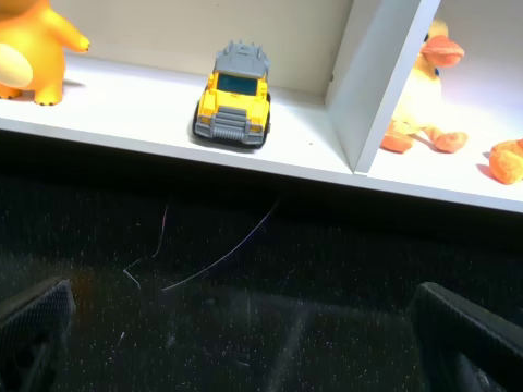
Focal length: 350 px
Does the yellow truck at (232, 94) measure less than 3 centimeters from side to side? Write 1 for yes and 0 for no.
0

